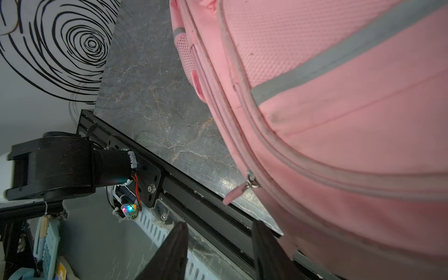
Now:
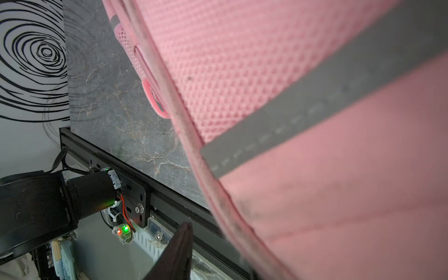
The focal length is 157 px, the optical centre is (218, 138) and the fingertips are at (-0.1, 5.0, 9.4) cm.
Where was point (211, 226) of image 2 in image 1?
[218, 210]
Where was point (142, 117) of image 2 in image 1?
[171, 110]
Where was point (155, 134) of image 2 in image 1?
[181, 125]
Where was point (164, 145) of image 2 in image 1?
[188, 135]
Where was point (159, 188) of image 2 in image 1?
[174, 173]
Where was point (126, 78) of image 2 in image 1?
[164, 77]
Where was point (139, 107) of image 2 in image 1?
[171, 102]
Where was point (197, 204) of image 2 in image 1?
[208, 189]
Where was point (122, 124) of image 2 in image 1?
[150, 113]
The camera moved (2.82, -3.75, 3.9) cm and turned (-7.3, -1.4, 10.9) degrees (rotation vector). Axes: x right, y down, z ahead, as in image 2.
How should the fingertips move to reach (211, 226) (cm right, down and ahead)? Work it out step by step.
Same point in image 1: (218, 210)
Lens distortion: small
Without the rotation = (218, 210) rotated by (7.3, 1.4, -10.9) degrees = (233, 186)
Parallax in y = 186 - 226 = -40 px
Pixels from centre = 186 - 138 = 48 px
Depth = (focal length * move down - pixels from centre * move ahead) / parallax = (157 * (-3.75) - 48 * 3.9) / (-40) = (-588.75 - 187.2) / (-40) = -775.95 / (-40) = 19.4 cm
Right of the camera ≈ -0.8 cm
Down from the camera ≈ 10.2 cm
From the fingertips = (right, down, depth) - fingertips = (-0.8, 10.2, 19.4) - (-0.1, 5.0, 9.4) = (-0.7, 5.2, 10.0) cm
If I closed now, would that point be between the fingertips? no
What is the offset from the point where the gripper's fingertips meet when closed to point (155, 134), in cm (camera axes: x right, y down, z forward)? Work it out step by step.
Same point in image 1: (181, 125)
Lens distortion: small
Without the rotation = (181, 125) rotated by (7.3, 1.4, -10.9) degrees = (181, 112)
Parallax in x = 181 - 155 = 26 px
Pixels from centre = 181 - 218 = -37 px
Depth = (focal length * move right - pixels from centre * move ahead) / parallax = (157 * 2.82 - (-37) * 3.9) / 26 = (442.74 - (-144.3)) / 26 = 587.04 / 26 = 22.6 cm
Right of the camera = (x - centre x) * depth / focal length = (155 - 218) * 22.6 / 157 = -9.1 cm
Down from the camera = (y - centre y) * depth / focal length = (134 - 138) * 22.6 / 157 = -0.6 cm
From the fingertips = (right, down, depth) - fingertips = (-9.1, -0.6, 22.6) - (-0.1, 5.0, 9.4) = (-9.0, -5.6, 13.2) cm
If I closed now, would that point be between the fingertips? no
